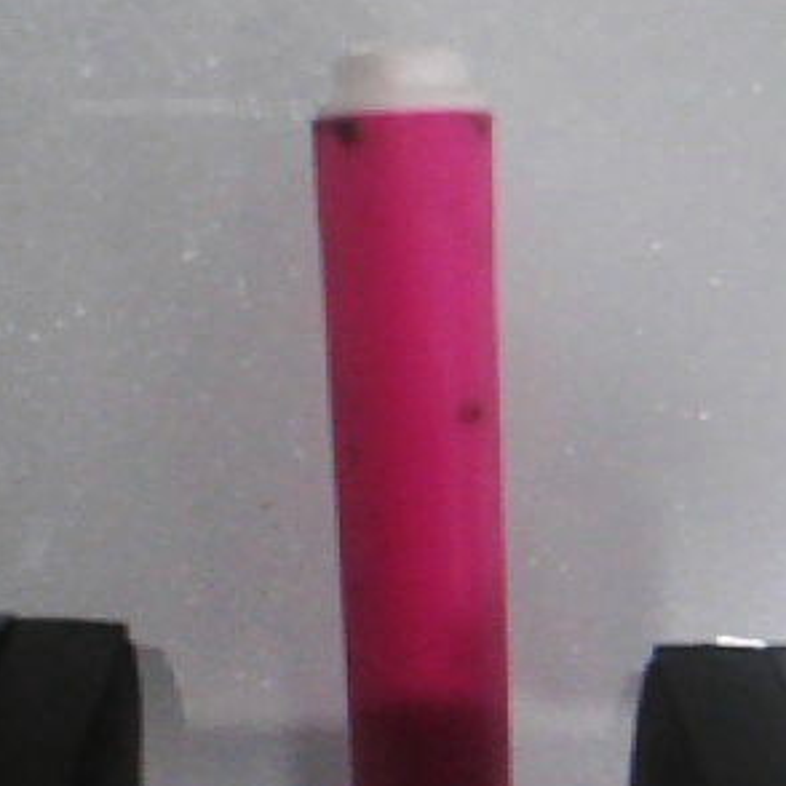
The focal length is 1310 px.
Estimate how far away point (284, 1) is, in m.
0.120
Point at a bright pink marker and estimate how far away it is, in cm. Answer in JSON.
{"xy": [402, 135], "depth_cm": 10.8}
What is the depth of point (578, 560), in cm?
13.2
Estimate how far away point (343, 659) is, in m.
0.132
